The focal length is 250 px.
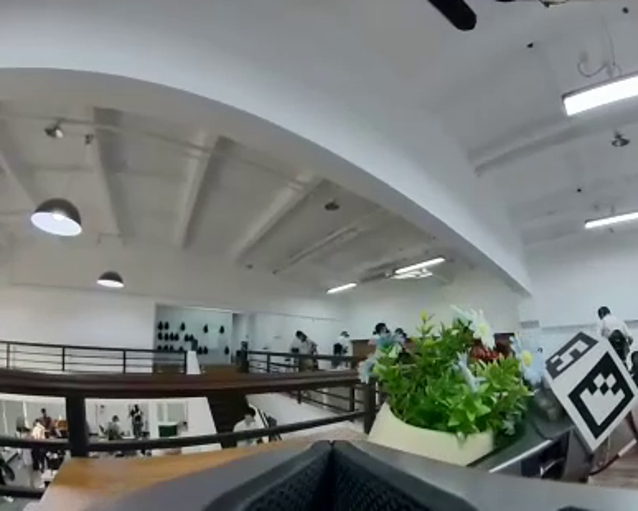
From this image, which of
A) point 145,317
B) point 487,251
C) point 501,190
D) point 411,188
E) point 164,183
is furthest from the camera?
point 145,317

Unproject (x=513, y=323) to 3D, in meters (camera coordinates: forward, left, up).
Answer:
(4.233, -4.077, -1.221)

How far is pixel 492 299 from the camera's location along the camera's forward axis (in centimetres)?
475.5

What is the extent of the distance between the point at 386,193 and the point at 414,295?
4.744 metres

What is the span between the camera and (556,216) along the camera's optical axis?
11.761ft

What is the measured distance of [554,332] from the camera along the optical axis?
353.2 centimetres

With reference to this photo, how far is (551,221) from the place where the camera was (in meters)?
3.724

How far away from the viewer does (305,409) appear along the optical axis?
3.682m

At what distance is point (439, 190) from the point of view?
2175mm

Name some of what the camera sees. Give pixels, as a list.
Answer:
- flower (442, 381)

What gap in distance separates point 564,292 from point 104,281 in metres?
8.925

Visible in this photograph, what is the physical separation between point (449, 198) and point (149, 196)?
4672 mm

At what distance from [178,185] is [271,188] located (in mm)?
1556

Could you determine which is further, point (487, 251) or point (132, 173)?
point (132, 173)

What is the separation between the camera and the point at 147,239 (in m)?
5.446

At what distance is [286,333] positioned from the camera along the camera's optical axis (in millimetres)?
5746

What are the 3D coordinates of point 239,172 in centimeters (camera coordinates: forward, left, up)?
(385.4, 120.3, 131.0)

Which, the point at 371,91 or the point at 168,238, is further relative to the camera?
the point at 168,238
